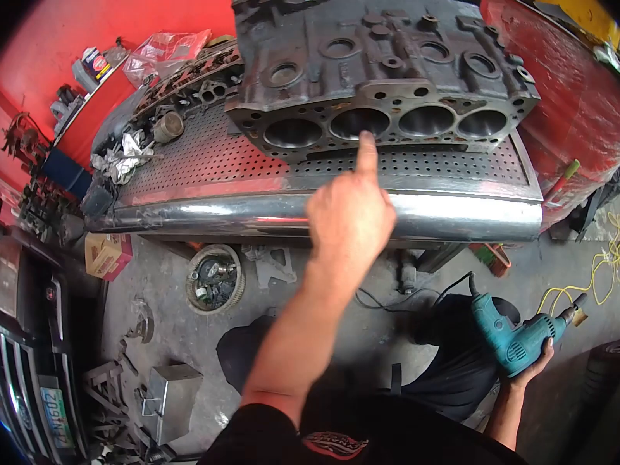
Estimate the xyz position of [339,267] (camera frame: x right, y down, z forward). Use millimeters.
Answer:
(28, 33, 223)

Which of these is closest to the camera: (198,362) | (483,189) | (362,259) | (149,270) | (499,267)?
(362,259)

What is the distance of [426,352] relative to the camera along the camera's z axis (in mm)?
699

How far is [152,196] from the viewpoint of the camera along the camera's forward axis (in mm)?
422

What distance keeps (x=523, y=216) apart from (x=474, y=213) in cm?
9.4

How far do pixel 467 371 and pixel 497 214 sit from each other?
0.326 m

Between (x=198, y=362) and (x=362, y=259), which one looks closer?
(x=362, y=259)

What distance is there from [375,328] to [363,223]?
702 mm

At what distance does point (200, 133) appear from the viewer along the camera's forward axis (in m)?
0.492

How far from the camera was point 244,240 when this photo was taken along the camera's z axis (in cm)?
77.2

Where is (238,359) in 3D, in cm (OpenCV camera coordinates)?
(-13.6, 23.3, 38.5)

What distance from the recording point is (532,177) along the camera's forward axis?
249mm

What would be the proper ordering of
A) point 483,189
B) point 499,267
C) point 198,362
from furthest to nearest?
point 198,362 > point 499,267 > point 483,189

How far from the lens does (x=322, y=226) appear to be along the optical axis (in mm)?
236

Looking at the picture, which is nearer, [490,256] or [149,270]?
[490,256]

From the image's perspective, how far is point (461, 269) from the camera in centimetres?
79.2

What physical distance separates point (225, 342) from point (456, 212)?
1.576 ft

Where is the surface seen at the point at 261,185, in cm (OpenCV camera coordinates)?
(-7.4, -7.2, 35.6)

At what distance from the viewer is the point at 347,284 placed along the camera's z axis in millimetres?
226

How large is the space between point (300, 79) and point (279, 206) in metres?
0.186

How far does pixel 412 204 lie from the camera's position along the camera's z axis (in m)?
0.298

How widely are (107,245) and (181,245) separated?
690mm
